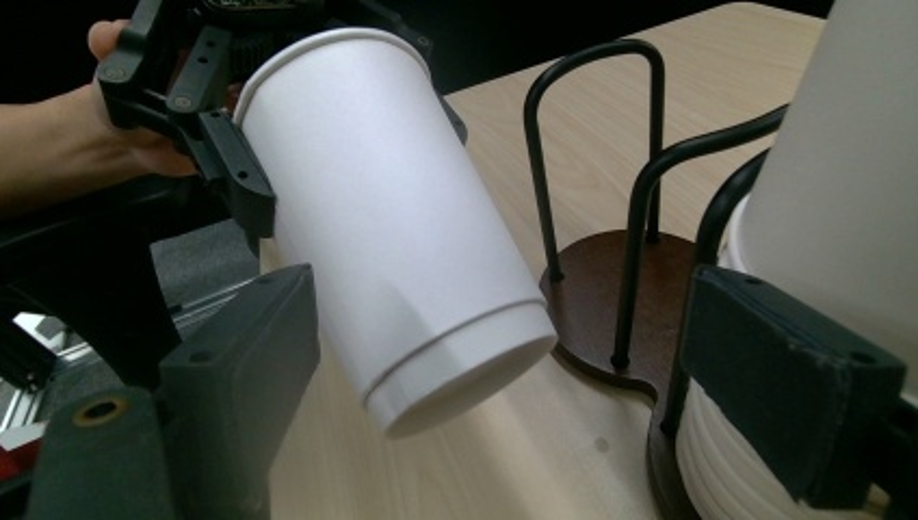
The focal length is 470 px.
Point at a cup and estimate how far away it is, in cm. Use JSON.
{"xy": [401, 217], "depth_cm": 12.7}
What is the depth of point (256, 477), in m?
0.07
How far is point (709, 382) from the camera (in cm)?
8.9
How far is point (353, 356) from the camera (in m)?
0.13
